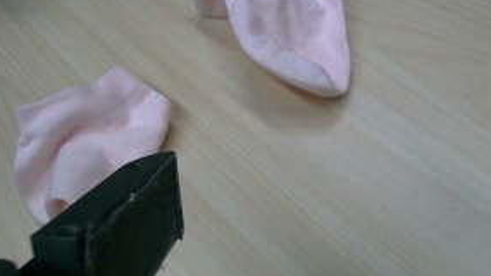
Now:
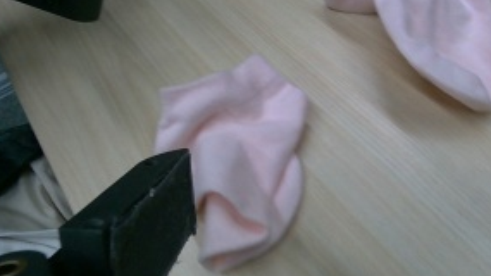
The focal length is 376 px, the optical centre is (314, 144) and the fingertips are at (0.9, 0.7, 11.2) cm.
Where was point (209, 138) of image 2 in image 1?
[68, 150]
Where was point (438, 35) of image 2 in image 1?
[292, 31]
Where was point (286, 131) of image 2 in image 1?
[148, 136]
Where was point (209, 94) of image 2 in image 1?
[64, 107]
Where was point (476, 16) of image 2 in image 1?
[330, 10]
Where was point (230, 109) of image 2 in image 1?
[93, 121]
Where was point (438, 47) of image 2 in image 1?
[293, 42]
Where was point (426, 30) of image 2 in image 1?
[278, 27]
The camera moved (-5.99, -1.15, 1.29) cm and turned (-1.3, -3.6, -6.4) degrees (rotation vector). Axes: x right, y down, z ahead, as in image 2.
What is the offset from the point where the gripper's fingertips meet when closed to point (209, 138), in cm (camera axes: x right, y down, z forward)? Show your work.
Same point in image 1: (68, 150)
Lens distortion: small
Corrected for the turn = (68, 150) rotated by (1.3, 3.6, 6.4) degrees = (102, 116)
Shift in x = 102 - 209 = -107 px
Pixels from centre = 102 - 314 = -212 px
Depth = (focal length * move right - pixels from centre * move ahead) / shift = (376 * (-5.99) - (-212) * 1.29) / (-107) = (-2252.24 - (-273.48)) / (-107) = -1978.76 / (-107) = 18.5 cm
Right of the camera = (x - centre x) * depth / focal length = (209 - 314) * 18.5 / 376 = -5.2 cm
Down from the camera = (y - centre y) * depth / focal length = (138 - 144) * 18.5 / 376 = -0.3 cm
From the fingertips = (right, down, depth) - fingertips = (-5.2, -0.3, 18.5) - (0.9, 0.7, 11.2) = (-6.1, -1.0, 7.3) cm
Would closing now pinch that exact spot? no
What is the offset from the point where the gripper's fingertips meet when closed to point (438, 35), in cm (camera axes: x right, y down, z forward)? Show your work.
Same point in image 1: (292, 31)
Lens distortion: small
Corrected for the turn = (292, 31) rotated by (1.3, 3.6, 6.4) degrees = (329, 21)
Shift in x = 329 - 438 = -109 px
Pixels from centre = 329 - 314 = 15 px
Depth = (focal length * move right - pixels from centre * move ahead) / shift = (376 * (-5.99) - 15 * 1.29) / (-109) = (-2252.24 - 19.35) / (-109) = -2271.59 / (-109) = 20.8 cm
Right of the camera = (x - centre x) * depth / focal length = (438 - 314) * 20.8 / 376 = 6.9 cm
Down from the camera = (y - centre y) * depth / focal length = (35 - 144) * 20.8 / 376 = -6.0 cm
From the fingertips = (right, down, depth) - fingertips = (6.9, -6.0, 20.8) - (0.9, 0.7, 11.2) = (6.0, -6.7, 9.6) cm
Would closing now pinch that exact spot? no
